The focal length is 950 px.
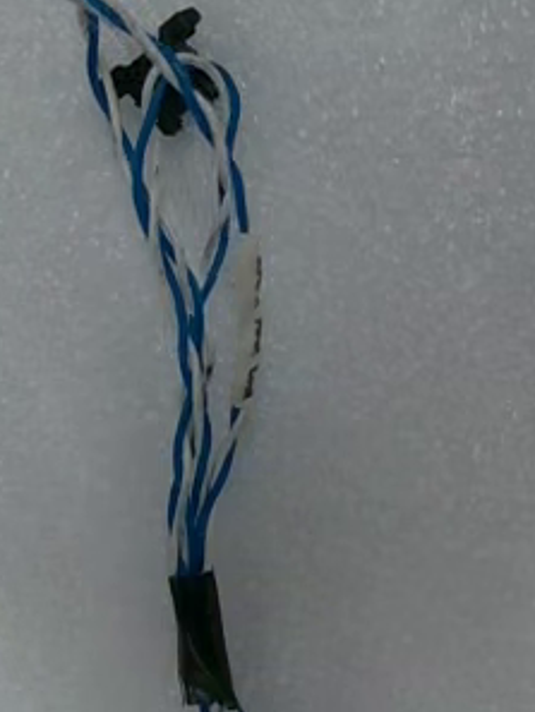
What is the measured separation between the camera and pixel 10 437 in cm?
12.5

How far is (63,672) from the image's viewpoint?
0.129 meters

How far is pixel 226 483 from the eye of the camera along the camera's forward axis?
12.3 centimetres

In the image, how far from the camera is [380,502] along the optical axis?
0.121 meters

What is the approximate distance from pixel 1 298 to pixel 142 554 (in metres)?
0.038

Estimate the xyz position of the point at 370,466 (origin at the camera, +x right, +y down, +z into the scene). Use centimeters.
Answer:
(1.3, 1.4, 12.1)

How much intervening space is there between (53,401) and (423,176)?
2.16 inches

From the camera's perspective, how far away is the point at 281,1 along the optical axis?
0.374ft

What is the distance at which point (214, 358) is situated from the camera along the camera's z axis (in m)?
0.121

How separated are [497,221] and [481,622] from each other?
5.2 centimetres

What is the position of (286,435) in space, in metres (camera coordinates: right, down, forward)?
(0.003, 0.010, 0.121)

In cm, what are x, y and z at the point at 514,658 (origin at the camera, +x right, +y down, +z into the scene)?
(3.3, 4.0, 12.2)

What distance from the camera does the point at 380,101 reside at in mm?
114

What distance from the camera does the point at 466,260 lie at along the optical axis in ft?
0.381

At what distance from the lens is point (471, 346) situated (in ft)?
0.385

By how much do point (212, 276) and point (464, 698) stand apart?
65mm

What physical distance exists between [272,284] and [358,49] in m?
0.030
